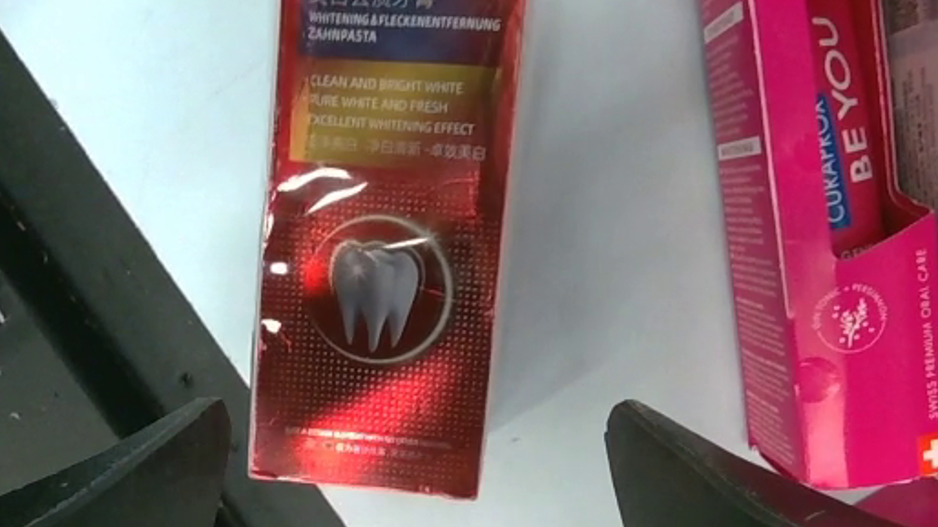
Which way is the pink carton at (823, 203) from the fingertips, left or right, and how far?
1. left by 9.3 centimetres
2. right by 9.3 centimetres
2.
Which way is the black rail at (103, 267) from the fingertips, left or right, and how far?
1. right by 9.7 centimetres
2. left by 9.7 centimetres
2.
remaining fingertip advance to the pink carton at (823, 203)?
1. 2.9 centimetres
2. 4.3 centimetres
2.
